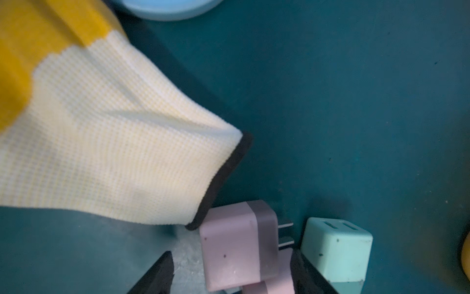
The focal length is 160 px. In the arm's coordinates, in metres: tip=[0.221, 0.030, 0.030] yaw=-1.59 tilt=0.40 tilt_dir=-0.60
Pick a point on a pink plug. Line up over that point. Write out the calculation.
Pink plug: pixel (234, 244)
Going straight down, the gripper lands at: (232, 248)
Gap right in the picture ≈ 0.000 m
Gap up in the picture ≈ 0.005 m
Picture right, in the arm's axes = (cos(yaw), sin(yaw)) = (cos(-1.59), sin(-1.59)) = (-0.019, -1.000)
Picture up, in the arm's axes = (-sin(yaw), cos(yaw)) = (1.000, -0.019)
Move = gap right × picture right + gap up × picture up = 0.000 × (-0.019, -1.000) + 0.005 × (1.000, -0.019) = (0.005, 0.000) m
Target = tip + move = (0.221, 0.030) + (0.005, 0.000) = (0.226, 0.030) m
Length of the move = √(0.005² + 0.000²) = 0.005 m
Lined up before the move (within 0.02 m)? 0.005 < 0.02, so yes
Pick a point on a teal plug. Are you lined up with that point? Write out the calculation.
Teal plug: pixel (338, 249)
Going straight down, the gripper lands at: (232, 248)
Gap right in the picture ≈ 0.071 m
Gap up in the picture ≈ -0.010 m
Picture right, in the arm's axes = (cos(yaw), sin(yaw)) = (cos(-1.59), sin(-1.59)) = (-0.019, -1.000)
Picture up, in the arm's axes = (-sin(yaw), cos(yaw)) = (1.000, -0.019)
Move = gap right × picture right + gap up × picture up = 0.071 × (-0.019, -1.000) + (-0.010) × (1.000, -0.019) = (-0.011, -0.071) m
Target = tip + move = (0.221, 0.030) + (-0.011, -0.071) = (0.210, -0.041) m
Length of the move = √((-0.011)² + (-0.071)²) = 0.072 m
Lined up (within 0.02 m)? 0.072 ≥ 0.02, so no
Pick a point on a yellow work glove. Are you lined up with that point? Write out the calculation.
Yellow work glove: pixel (101, 140)
Going straight down, the gripper lands at: (232, 248)
Gap right in the picture ≈ -0.056 m
Gap up in the picture ≈ 0.060 m
Picture right, in the arm's axes = (cos(yaw), sin(yaw)) = (cos(-1.59), sin(-1.59)) = (-0.019, -1.000)
Picture up, in the arm's axes = (-sin(yaw), cos(yaw)) = (1.000, -0.019)
Move = gap right × picture right + gap up × picture up = -0.056 × (-0.019, -1.000) + 0.060 × (1.000, -0.019) = (0.061, 0.055) m
Target = tip + move = (0.221, 0.030) + (0.061, 0.055) = (0.282, 0.085) m
Length of the move = √(0.061² + 0.055²) = 0.082 m
Lined up (within 0.02 m)? 0.082 ≥ 0.02, so no
